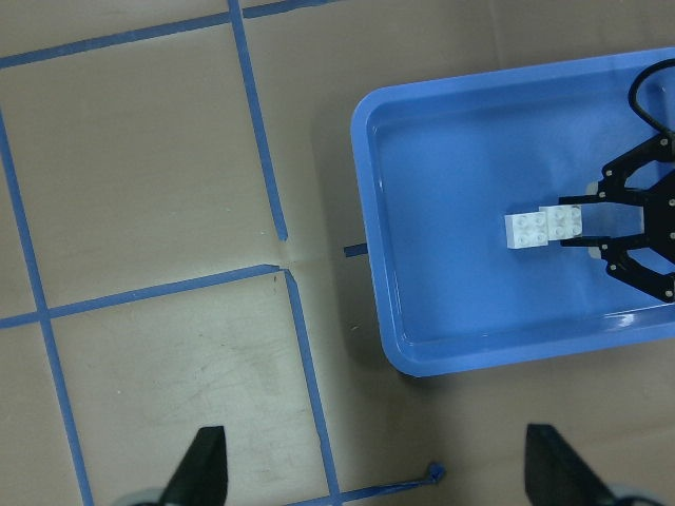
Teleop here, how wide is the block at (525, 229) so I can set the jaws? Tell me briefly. Side to side, the width of the block at (525, 229) is about 3.6 centimeters.
